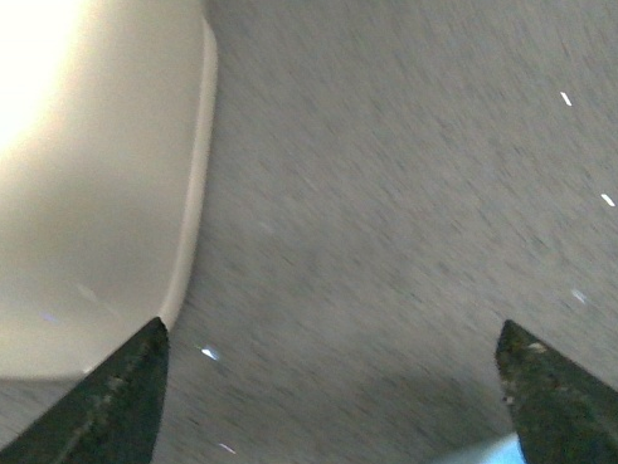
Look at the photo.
The spot at (339, 249) sits 25.9cm from the camera.
From the spot at (24, 449) to the spot at (261, 91) it is 24.7cm.
Along the camera's viewing axis, the spot at (164, 357) is 9.9cm out.
